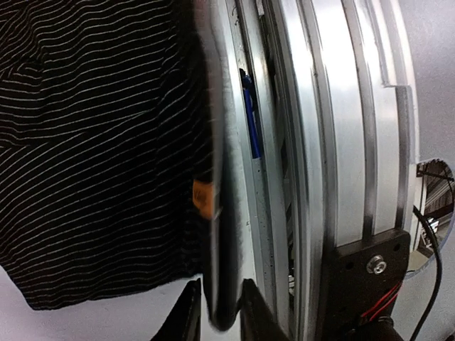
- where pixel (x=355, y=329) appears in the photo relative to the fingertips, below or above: below
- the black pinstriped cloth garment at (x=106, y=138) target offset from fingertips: left by 6 cm, up by 5 cm, forward by 5 cm
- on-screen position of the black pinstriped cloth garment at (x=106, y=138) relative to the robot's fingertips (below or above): above
